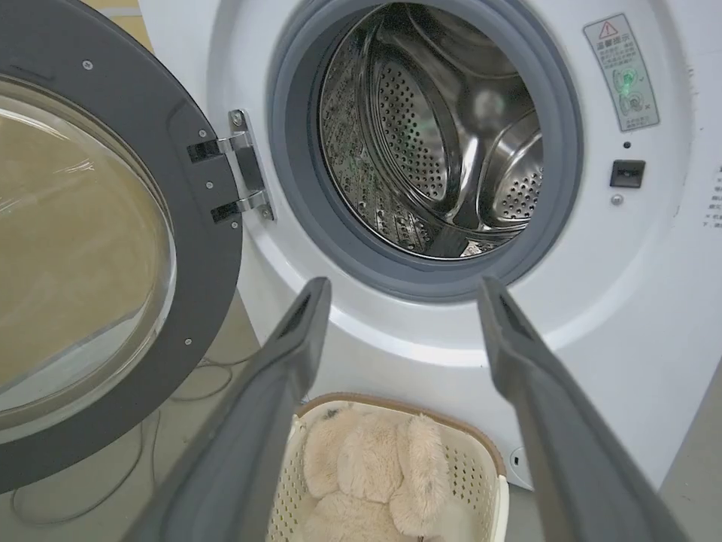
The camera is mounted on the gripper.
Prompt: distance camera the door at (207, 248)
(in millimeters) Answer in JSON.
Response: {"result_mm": 457}

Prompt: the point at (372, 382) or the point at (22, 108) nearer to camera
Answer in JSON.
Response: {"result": "point at (22, 108)"}

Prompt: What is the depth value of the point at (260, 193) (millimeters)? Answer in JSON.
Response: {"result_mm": 487}

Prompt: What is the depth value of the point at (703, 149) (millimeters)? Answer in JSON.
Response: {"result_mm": 219}

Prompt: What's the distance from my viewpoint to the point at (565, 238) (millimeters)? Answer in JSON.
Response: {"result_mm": 317}

